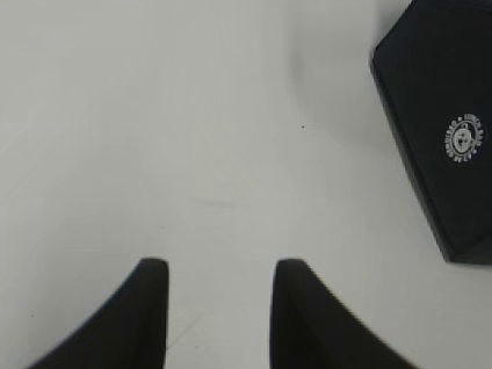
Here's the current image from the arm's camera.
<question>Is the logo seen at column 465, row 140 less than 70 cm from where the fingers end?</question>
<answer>Yes</answer>
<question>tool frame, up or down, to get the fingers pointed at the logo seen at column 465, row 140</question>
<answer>Down</answer>
